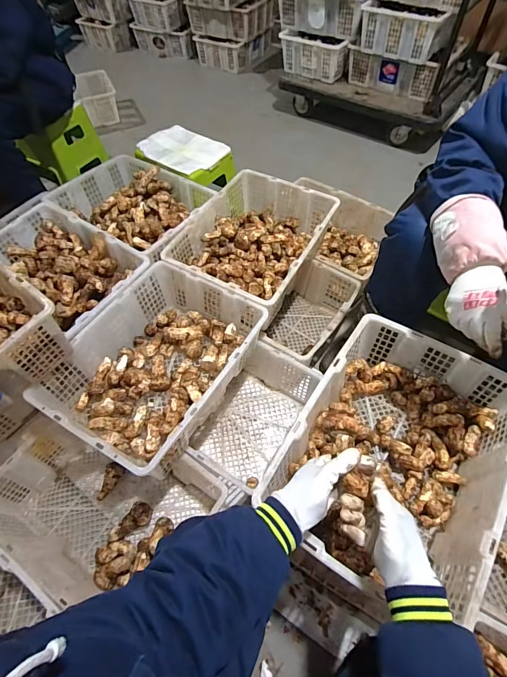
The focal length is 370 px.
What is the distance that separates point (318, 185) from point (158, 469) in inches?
48.11

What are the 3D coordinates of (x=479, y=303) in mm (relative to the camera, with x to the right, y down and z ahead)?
(366, -57, 595)

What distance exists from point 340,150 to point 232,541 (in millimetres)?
1845

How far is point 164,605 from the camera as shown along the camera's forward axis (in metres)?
0.377

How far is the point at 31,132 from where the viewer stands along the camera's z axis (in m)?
1.506

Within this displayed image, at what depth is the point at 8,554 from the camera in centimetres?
77.6

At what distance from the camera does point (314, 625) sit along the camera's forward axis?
32.58 inches

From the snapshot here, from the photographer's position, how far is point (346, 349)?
773 mm

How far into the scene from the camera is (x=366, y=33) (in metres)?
1.697

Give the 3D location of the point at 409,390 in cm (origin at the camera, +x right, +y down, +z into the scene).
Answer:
(35.4, 11.7, 83.6)

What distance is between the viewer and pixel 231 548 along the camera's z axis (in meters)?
0.425

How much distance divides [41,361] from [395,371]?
78.1cm

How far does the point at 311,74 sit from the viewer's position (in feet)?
6.544

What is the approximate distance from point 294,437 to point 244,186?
93.9 centimetres

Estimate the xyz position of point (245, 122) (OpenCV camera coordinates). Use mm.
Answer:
(-38, -1011, 1722)

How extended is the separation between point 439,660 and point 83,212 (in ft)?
4.869

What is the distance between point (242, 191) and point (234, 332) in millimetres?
560

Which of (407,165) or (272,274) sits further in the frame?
(407,165)

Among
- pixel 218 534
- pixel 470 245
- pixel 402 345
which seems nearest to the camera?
pixel 218 534

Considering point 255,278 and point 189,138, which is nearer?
point 255,278

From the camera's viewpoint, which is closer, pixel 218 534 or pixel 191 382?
pixel 218 534

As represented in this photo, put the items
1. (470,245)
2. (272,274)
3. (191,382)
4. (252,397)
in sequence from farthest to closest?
(252,397) > (272,274) > (191,382) > (470,245)

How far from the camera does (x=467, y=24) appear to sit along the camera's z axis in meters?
1.947
